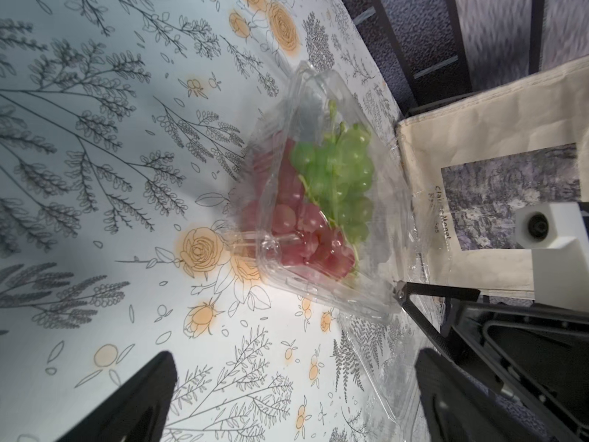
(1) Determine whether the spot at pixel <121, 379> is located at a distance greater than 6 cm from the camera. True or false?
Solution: true
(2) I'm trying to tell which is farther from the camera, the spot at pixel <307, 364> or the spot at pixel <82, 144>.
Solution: the spot at pixel <307, 364>
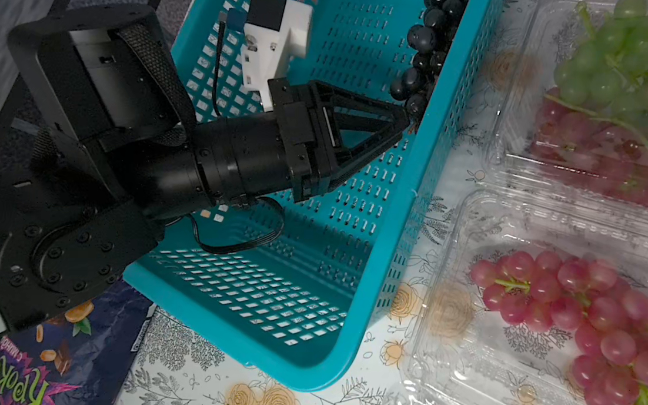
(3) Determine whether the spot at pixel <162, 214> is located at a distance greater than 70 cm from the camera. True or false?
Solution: false
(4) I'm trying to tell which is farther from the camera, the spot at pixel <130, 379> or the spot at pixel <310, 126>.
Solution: the spot at pixel <130, 379>
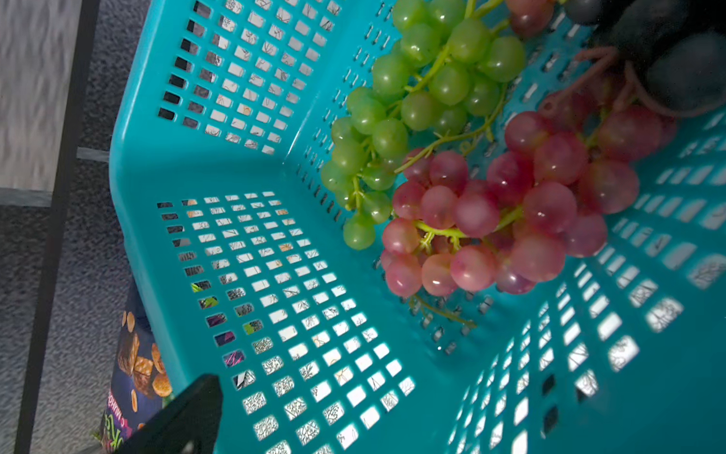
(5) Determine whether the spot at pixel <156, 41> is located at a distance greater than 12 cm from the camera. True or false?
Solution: true
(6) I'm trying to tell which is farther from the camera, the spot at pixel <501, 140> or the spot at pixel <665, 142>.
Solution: the spot at pixel <501, 140>
